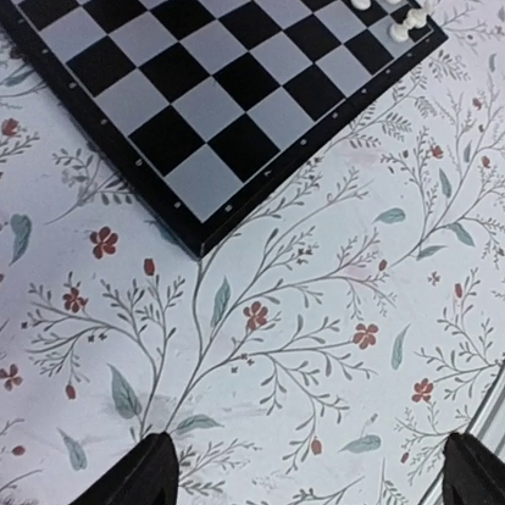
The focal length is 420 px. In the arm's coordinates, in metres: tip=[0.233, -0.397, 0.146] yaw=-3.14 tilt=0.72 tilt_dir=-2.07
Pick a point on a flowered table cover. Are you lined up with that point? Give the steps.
Flowered table cover: pixel (310, 361)
Spot straight below the gripper: (212, 379)
Offset right in the picture ≈ 0.059 m
Offset up in the picture ≈ 0.009 m
Picture right, in the arm's axes = (cos(yaw), sin(yaw)) = (cos(-3.14), sin(-3.14)) = (-1.000, -0.002)
Picture up, in the arm's axes = (-sin(yaw), cos(yaw)) = (0.002, -1.000)
Move = offset right × picture right + offset up × picture up = 0.059 × (-1.000, -0.002) + 0.009 × (0.002, -1.000) = (-0.059, -0.009) m
Goal = tip + move = (0.233, -0.397) + (-0.059, -0.009) = (0.174, -0.406) m
Length of the move = √((-0.059)² + (-0.009)²) = 0.060 m
Lined up (within 0.02 m)? 0.060 ≥ 0.02, so no
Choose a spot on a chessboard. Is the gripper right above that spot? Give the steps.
Chessboard: pixel (207, 72)
Spot straight below the gripper: (212, 379)
Offset right in the picture ≈ -0.015 m
Offset up in the picture ≈ 0.177 m
Picture right, in the arm's axes = (cos(yaw), sin(yaw)) = (cos(-3.14), sin(-3.14)) = (-1.000, -0.002)
Picture up, in the arm's axes = (-sin(yaw), cos(yaw)) = (0.002, -1.000)
Move = offset right × picture right + offset up × picture up = -0.015 × (-1.000, -0.002) + 0.177 × (0.002, -1.000) = (0.015, -0.177) m
Goal = tip + move = (0.233, -0.397) + (0.015, -0.177) = (0.248, -0.574) m
Length of the move = √(0.015² + (-0.177)²) = 0.178 m
Lined up (within 0.02 m)? 0.178 ≥ 0.02, so no
